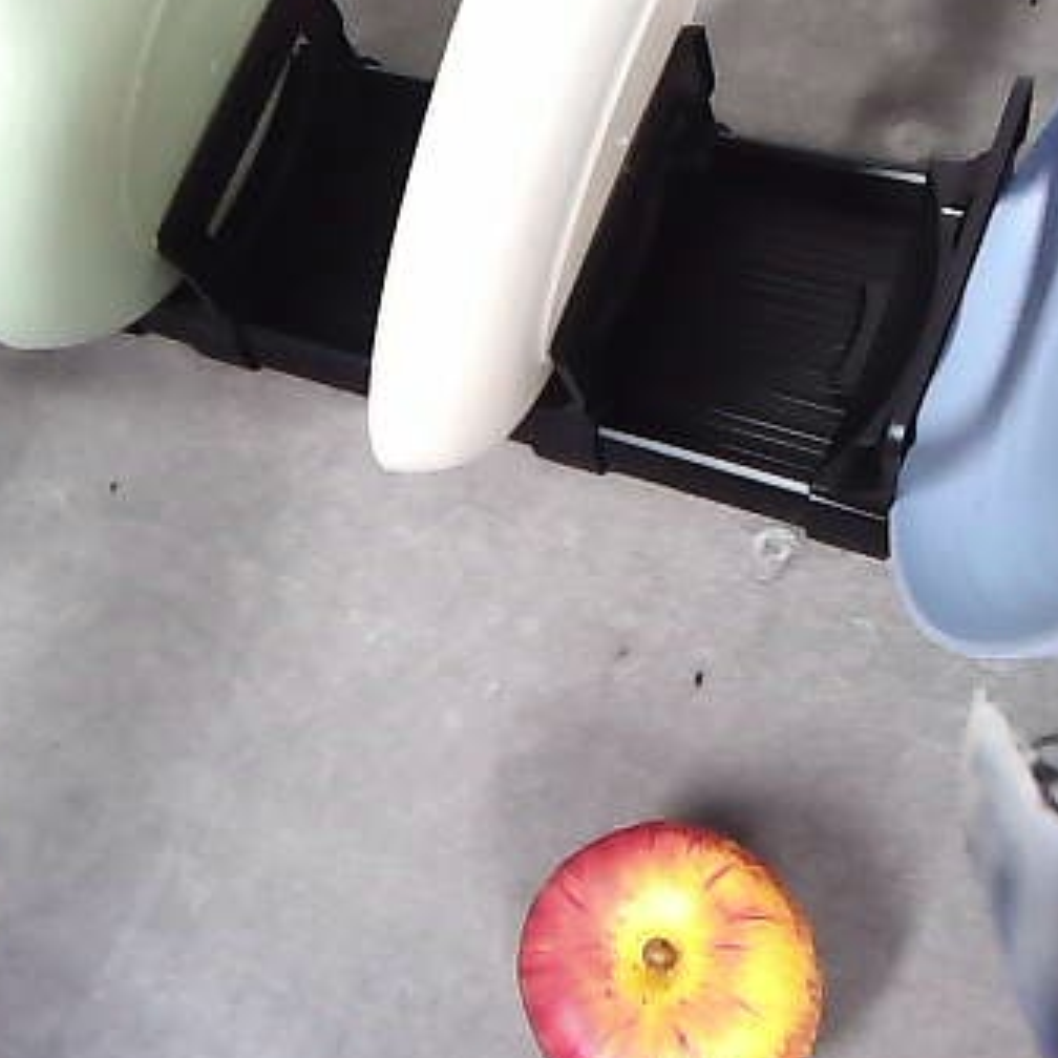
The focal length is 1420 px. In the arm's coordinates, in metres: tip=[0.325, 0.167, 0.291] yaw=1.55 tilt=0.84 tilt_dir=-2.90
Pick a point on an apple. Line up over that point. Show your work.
Apple: at (669, 965)
Going straight down, the gripper lands at: (741, 991)
Offset right in the image ≈ -0.016 m
Offset up in the image ≈ 0.007 m
Image right, in the arm's axes = (cos(yaw), sin(yaw)) = (cos(1.55), sin(1.55)) = (0.021, 1.000)
Image up, in the arm's axes = (-sin(yaw), cos(yaw)) = (-1.000, 0.021)
Move = offset right * image right + offset up * image up = -0.016 * (0.021, 1.000) + 0.007 * (-1.000, 0.021) = (-0.007, -0.016) m
New position = tip + move = (0.325, 0.167) + (-0.007, -0.016) = (0.318, 0.151) m
Distance to move = sqrt((-0.007)^2 + (-0.016)^2) = 0.017 m
Lined up before moving (within 0.02 m)? 0.017 < 0.02, so yes
